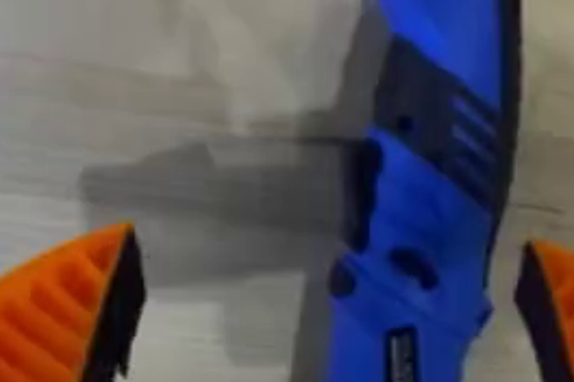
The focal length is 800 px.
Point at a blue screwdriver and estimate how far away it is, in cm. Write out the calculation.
Pixel: (431, 155)
Opposite edges: (332, 270), (485, 293)
Apparent span = √((485 - 332)² + (293 - 270)²) = 155 px
True span ≈ 4.9 cm
Depth = focal length · true span / apparent span = 800 · 4.9 / 155 = 25.3 cm
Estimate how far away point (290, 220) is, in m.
0.271
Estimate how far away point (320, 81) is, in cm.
26.0
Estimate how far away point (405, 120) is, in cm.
23.5
